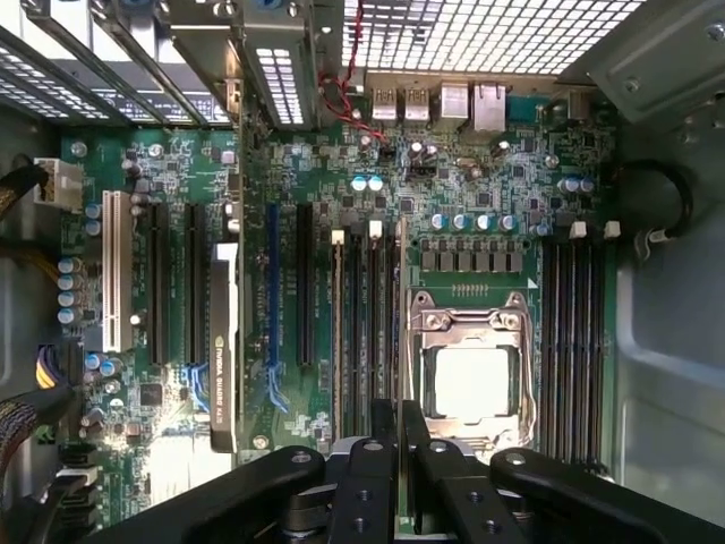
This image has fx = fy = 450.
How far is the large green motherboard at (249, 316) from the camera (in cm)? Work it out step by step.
Physical size ≈ 27.3 cm
Edge pixels: (65, 330), (541, 294)
Size in pixels = √((541 - 65)² + (330 - 294)²) = 477 px
Depth = focal length × physical size / size in pixels = 450 × 27.3 / 477 = 25.8 cm
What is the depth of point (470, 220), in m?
0.261
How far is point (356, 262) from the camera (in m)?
0.253
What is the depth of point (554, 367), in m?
0.266
